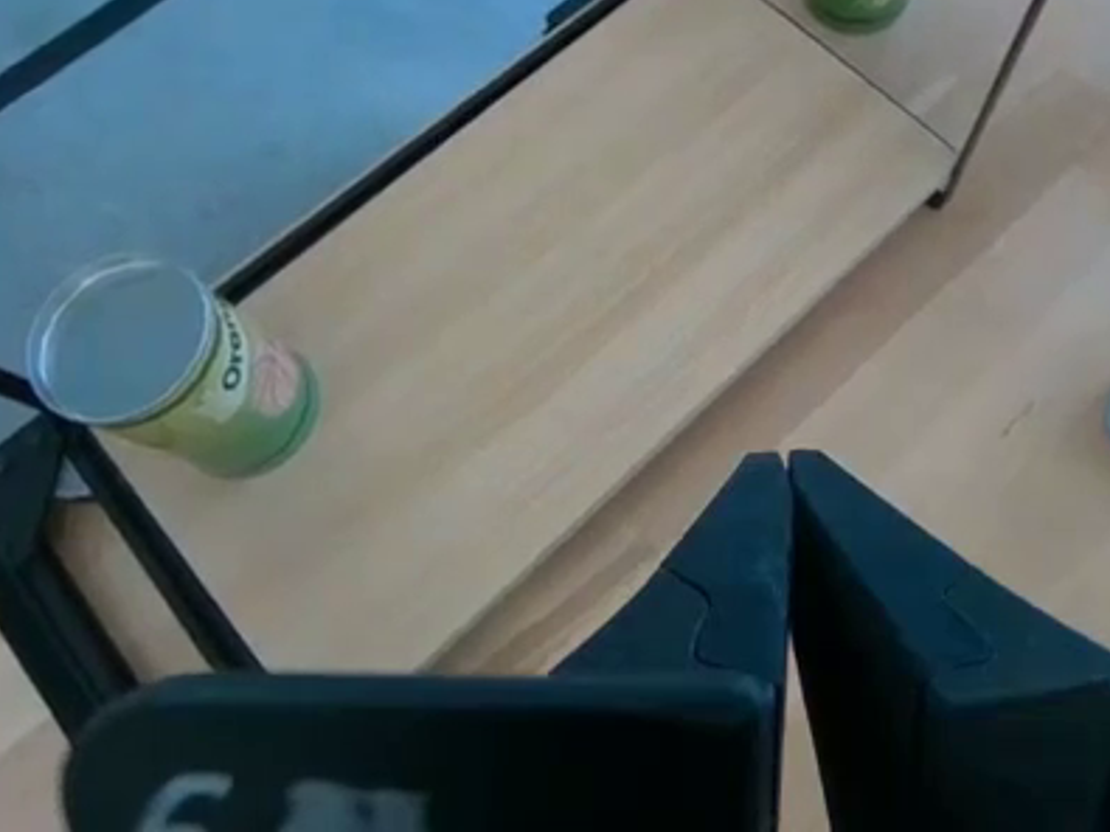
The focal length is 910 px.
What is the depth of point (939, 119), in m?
0.532
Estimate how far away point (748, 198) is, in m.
0.464
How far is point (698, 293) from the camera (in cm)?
44.5
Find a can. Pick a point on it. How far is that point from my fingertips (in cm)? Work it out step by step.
Where the fingertips would meet: pixel (774, 494), depth ≈ 11.0 cm
Can: pixel (155, 366), depth ≈ 33.6 cm
Ahead = object depth − fingertip depth = 33.6 − 11.0 = 22.6 cm
Right of the fingertips ≈ -20.9 cm
Down from the fingertips ≈ -0.8 cm
Total distance = √(ahead² + right² + down²) = √(22.6² + (-20.9)² + (-0.8)²) = 30.8 cm
